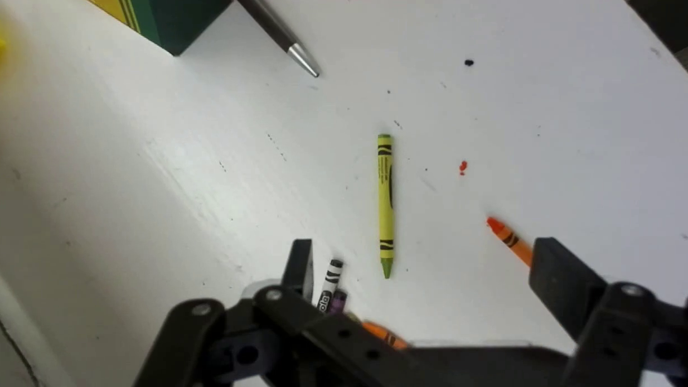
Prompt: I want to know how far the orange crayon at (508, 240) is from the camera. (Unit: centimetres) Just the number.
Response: 24.8

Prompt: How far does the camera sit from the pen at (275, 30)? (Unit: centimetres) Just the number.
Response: 26.4

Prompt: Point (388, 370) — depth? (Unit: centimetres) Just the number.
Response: 7.9

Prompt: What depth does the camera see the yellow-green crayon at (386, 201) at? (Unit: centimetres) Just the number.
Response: 25.6

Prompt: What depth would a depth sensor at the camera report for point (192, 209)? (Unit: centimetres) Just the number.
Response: 27.8

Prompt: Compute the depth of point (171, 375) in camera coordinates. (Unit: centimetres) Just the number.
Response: 8.5

